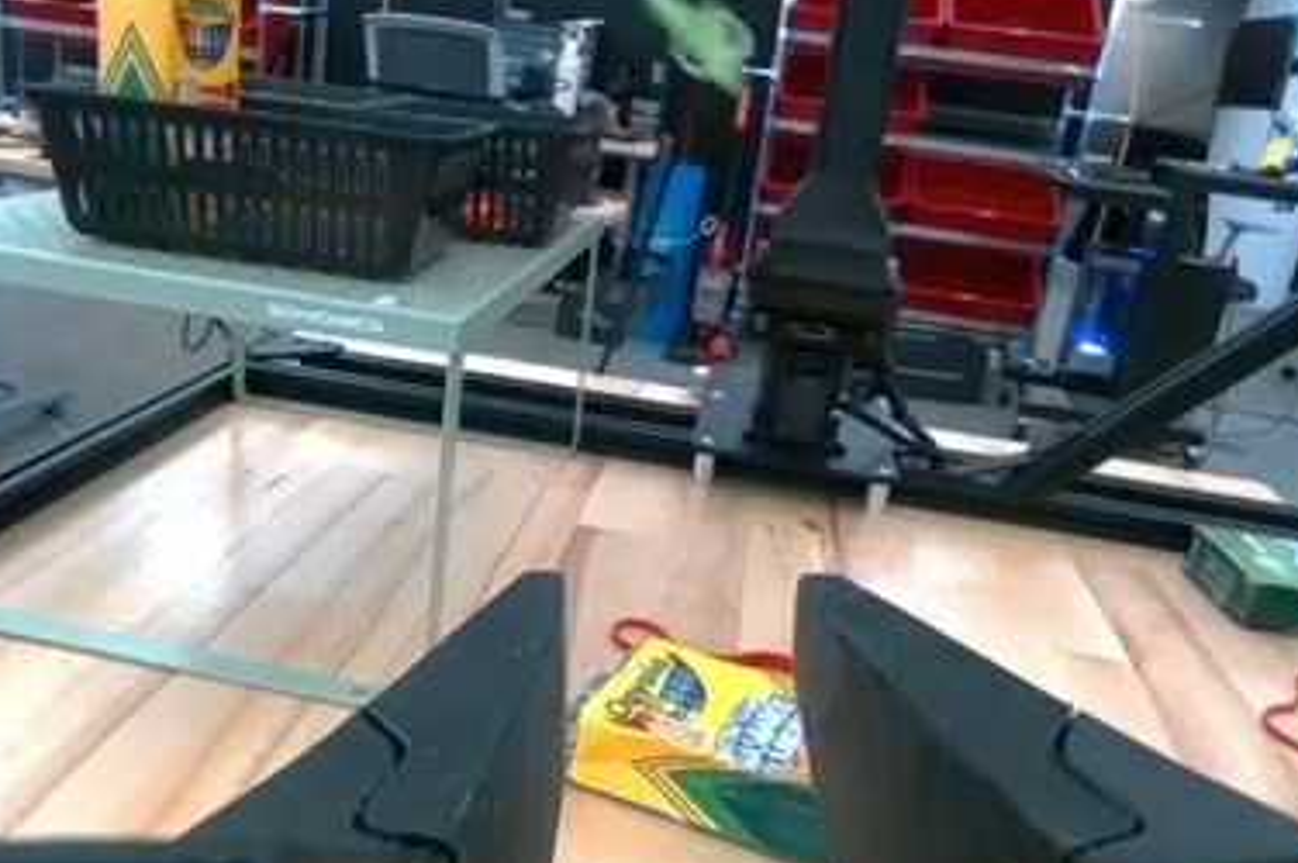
(1) Roughly how long would you say the black basket at (274, 184) is?
Solution: 15.4 centimetres
